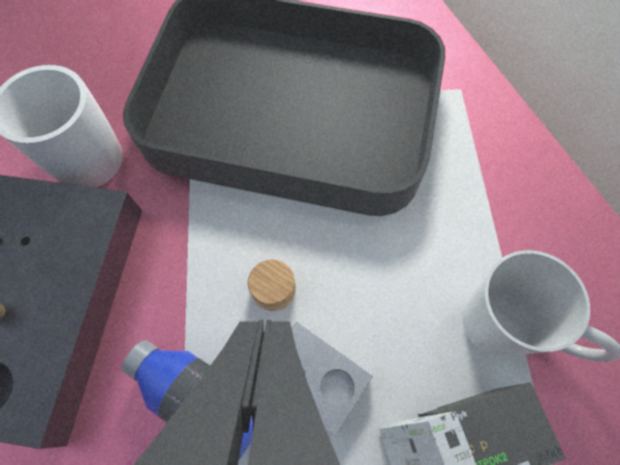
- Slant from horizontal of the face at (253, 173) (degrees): 90
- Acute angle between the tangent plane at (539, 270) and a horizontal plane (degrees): 85
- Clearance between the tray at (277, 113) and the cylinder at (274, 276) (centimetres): 7.2
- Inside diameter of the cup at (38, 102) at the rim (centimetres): 7.2
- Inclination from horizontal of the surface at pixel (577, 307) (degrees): 86
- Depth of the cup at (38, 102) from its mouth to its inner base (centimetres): 9.0
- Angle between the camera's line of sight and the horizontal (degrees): 68
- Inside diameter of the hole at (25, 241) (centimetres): 0.9
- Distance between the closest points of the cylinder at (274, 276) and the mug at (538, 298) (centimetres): 14.9
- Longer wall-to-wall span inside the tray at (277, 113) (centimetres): 28.6
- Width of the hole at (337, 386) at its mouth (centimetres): 2.8
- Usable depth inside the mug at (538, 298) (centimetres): 8.0
